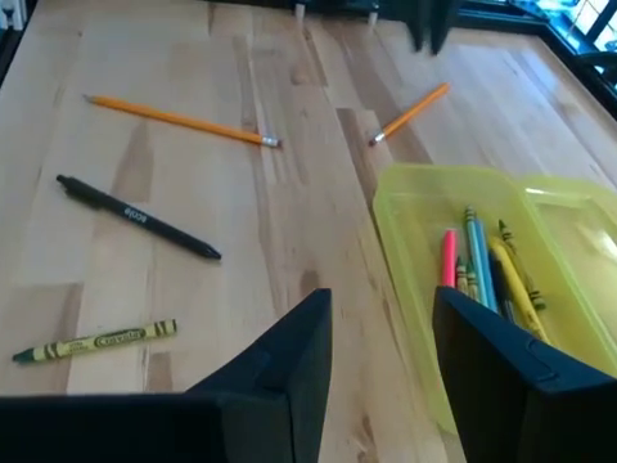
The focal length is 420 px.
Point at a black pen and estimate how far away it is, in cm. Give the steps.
Pixel: (81, 192)
Opposite edges: (57, 179), (217, 259)
Size in pixels = sqrt((217 - 57)**2 + (259 - 179)**2) = 179 px
Physical size ~ 14.3 cm
Depth = focal length * physical size / size in pixels = 420 * 14.3 / 179 = 33.6 cm
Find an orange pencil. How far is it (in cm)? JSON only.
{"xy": [138, 109], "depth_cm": 38.9}
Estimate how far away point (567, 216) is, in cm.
42.5
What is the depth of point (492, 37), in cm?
66.3
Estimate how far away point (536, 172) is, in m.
0.466
